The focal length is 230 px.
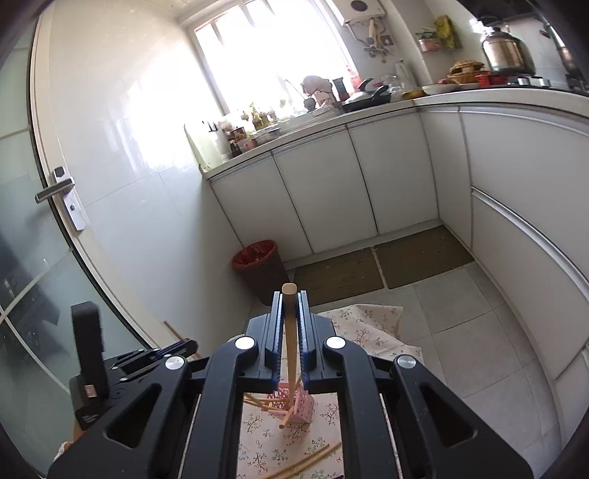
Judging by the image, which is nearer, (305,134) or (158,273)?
(158,273)

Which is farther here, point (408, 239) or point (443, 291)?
point (408, 239)

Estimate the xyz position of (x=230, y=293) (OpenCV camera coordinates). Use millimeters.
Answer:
(-315, 263, 1136)

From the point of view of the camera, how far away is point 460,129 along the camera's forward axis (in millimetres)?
588

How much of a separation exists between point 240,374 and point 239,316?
1176 mm

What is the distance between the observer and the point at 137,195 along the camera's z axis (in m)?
0.706

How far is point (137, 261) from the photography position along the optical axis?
647 millimetres

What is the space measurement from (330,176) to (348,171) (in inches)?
3.99

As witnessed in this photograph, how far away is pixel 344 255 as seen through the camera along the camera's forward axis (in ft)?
4.539

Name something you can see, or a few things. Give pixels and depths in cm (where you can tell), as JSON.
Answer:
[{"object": "handle", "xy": [55, 191]}, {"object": "pink perforated holder", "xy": [300, 405], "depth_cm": 37.9}]

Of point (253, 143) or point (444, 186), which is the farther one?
point (253, 143)

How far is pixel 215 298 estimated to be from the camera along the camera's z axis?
101.4cm

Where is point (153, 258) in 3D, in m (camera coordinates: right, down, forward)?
(-0.505, 0.054, 0.727)

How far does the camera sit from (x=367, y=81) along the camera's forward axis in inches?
39.25

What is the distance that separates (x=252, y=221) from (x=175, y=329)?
2.514 ft

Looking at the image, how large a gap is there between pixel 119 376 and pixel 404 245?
135.8cm

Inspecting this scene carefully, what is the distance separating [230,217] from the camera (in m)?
1.315

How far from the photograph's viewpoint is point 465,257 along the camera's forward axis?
2.950 ft
